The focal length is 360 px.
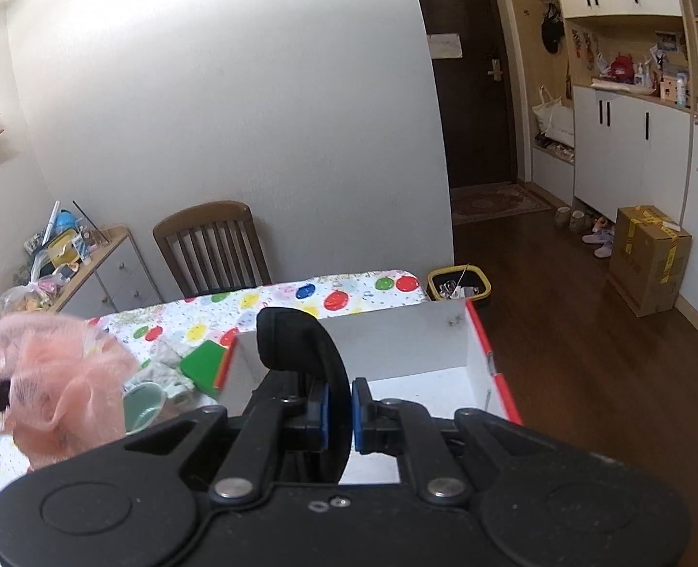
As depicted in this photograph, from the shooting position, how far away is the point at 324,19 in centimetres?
92.9

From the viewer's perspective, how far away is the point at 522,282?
1695 mm

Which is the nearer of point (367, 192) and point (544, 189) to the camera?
point (367, 192)

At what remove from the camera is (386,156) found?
3.922 ft

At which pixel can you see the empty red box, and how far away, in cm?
(445, 347), 40.4 cm

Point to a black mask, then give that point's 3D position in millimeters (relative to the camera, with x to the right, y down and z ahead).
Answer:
(301,352), at (-18, 26, 135)

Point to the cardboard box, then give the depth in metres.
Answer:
(649, 256), 1.136 metres

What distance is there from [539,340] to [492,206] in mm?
1417

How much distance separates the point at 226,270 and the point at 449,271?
0.87m

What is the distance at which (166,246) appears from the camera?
4.133 ft

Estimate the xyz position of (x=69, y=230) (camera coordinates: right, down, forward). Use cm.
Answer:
(-104.0, -21.4, 103.4)

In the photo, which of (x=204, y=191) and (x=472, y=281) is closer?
(x=204, y=191)

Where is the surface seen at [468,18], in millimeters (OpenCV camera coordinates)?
(910, -2023, 2073)

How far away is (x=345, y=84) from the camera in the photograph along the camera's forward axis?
1.05m

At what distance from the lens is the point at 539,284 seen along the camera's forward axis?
5.424 feet

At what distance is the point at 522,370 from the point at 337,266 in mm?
835

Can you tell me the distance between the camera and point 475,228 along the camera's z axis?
88.85 inches

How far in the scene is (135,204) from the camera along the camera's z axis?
3.938 ft

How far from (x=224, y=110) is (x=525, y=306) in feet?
4.93

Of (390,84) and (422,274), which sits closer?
(390,84)
